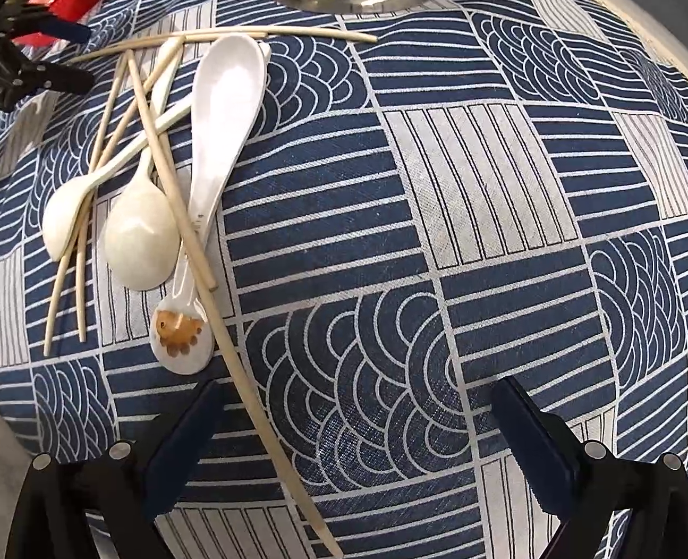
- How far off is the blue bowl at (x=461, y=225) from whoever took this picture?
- I can't answer that: there isn't a blue bowl in the photo.
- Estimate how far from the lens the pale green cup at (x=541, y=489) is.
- The camera can't see the pale green cup from here.
- distance camera the glossy white ceramic spoon at (x=225, y=96)
- ~12.1 cm.
- What is the depth value of the long chopstick at (x=263, y=425)?
- ~11.0 cm.
- Depth reading at pixel (x=478, y=57)?
- ~13.5 cm.
